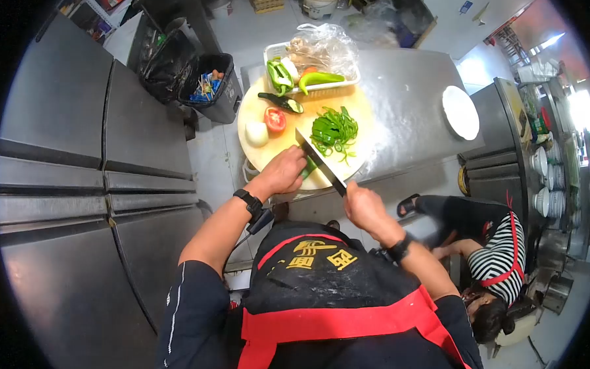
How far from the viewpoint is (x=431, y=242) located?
103.0 cm

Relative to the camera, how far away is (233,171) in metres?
1.40

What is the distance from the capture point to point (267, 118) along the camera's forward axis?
52.1 cm

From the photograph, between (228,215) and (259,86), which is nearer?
(228,215)

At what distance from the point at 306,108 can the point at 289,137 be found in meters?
0.11

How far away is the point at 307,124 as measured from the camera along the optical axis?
574 mm

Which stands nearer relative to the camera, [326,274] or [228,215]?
[326,274]

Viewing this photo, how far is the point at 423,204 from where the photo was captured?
1.29 m

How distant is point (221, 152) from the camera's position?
1436mm

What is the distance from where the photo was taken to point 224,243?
1.121 ft

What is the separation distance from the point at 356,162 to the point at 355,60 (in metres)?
0.31

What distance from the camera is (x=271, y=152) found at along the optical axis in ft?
1.86

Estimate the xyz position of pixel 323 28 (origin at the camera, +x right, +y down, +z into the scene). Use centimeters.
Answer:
(7.3, -44.1, 43.9)

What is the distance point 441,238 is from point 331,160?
98.8cm

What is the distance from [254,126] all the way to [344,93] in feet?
1.00

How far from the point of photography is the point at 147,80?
0.73 m

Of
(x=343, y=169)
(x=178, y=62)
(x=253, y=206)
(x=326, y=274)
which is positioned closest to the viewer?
(x=326, y=274)

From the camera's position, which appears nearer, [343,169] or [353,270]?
[353,270]

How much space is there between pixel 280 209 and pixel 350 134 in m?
0.94

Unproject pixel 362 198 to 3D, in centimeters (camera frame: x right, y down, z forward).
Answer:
(13.8, 2.8, 39.8)

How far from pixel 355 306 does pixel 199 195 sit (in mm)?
1390

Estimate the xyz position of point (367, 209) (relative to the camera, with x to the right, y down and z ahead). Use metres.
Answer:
(0.144, 0.050, 0.384)

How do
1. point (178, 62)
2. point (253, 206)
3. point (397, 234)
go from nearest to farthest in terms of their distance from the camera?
point (397, 234) → point (253, 206) → point (178, 62)
